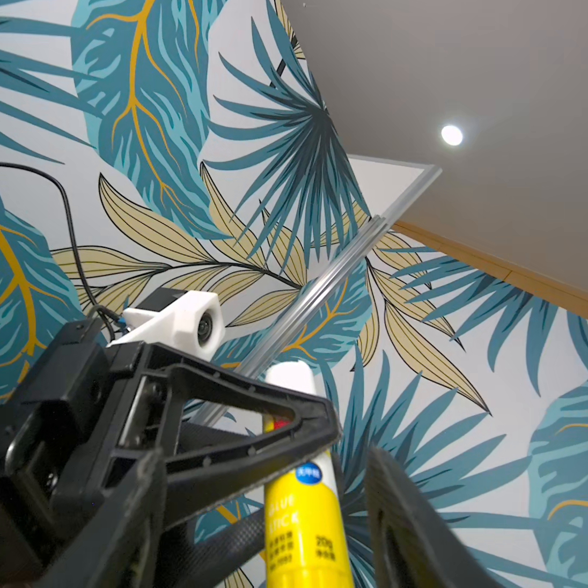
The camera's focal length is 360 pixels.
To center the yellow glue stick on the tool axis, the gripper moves 11 mm right and 23 mm down.
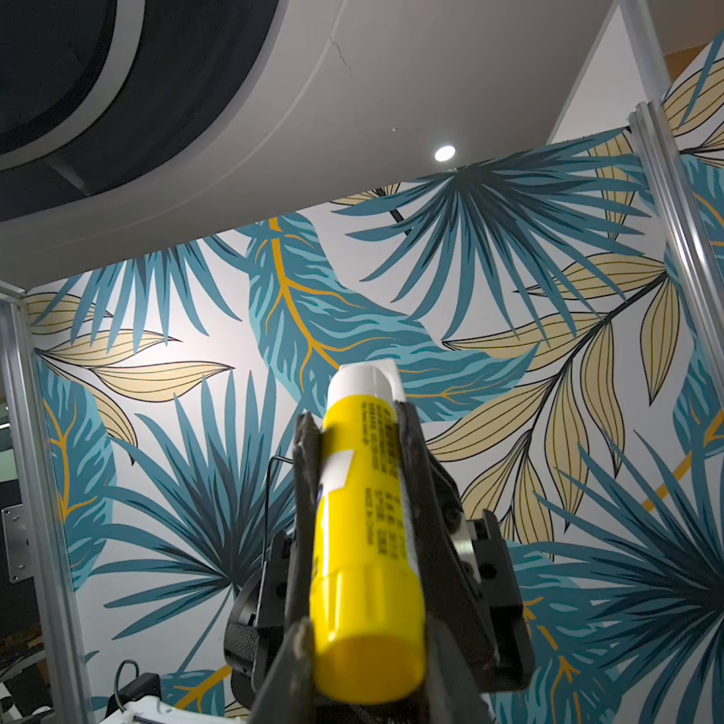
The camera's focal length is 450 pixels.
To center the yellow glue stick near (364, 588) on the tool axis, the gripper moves 1 mm left and 19 mm up.
